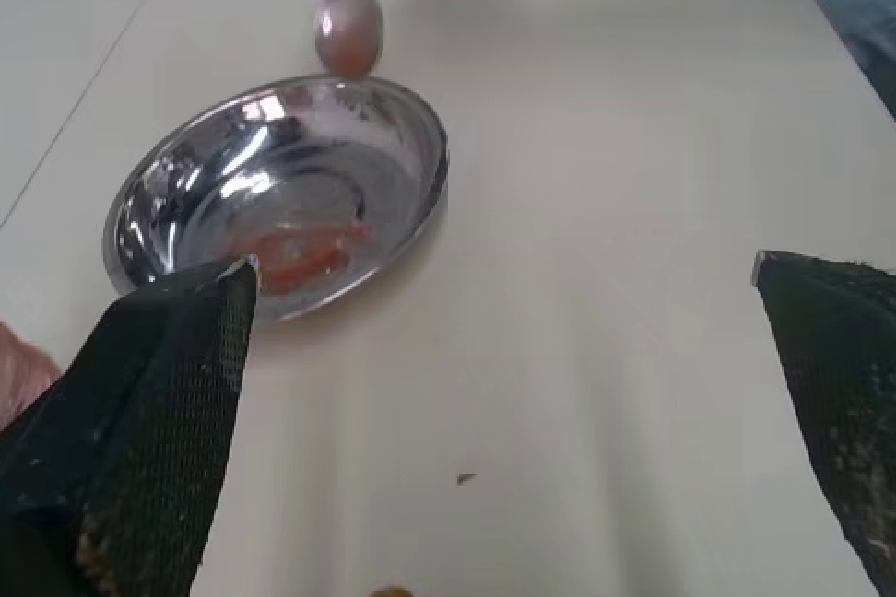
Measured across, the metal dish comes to fourteen centimetres.
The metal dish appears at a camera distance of thirty-two centimetres.
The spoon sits twenty-nine centimetres from the camera.
